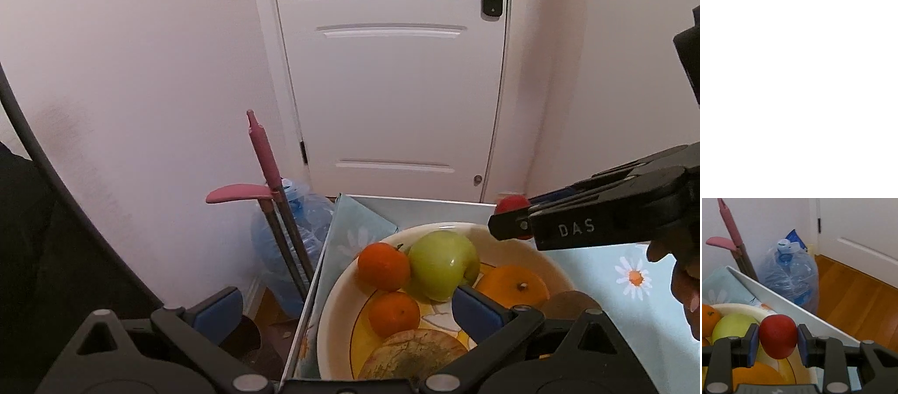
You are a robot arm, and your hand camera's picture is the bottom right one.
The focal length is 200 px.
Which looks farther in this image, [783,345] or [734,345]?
[783,345]

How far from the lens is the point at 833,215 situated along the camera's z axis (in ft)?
3.73

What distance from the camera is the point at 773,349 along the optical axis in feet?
0.42

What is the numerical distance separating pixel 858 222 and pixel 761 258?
0.57 metres

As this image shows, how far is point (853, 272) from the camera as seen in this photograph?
1341 mm

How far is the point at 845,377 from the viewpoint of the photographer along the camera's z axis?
6.7 cm

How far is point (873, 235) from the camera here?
1071 mm

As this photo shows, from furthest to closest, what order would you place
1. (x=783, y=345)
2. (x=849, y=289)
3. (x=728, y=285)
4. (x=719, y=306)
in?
(x=849, y=289) → (x=728, y=285) → (x=719, y=306) → (x=783, y=345)

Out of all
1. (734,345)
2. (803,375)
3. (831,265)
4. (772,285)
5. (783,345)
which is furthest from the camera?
(831,265)

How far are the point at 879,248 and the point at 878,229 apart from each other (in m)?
0.12

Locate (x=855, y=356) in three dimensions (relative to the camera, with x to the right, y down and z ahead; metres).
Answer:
(0.027, 0.029, 0.092)

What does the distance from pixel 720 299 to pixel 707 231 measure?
0.58m

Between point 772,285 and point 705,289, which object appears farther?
point 772,285

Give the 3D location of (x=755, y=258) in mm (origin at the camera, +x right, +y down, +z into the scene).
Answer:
(-227, -189, 1016)

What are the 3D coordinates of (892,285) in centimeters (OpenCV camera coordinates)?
(60.6, -5.5, 123.6)

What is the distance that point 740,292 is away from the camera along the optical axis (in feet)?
0.87

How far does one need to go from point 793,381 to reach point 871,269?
1179mm

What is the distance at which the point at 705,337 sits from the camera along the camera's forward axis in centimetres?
21.0

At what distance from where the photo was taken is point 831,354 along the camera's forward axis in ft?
0.28

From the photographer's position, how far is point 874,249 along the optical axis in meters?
1.13

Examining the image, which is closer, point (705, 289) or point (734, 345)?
point (734, 345)

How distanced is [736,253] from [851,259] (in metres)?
1.00
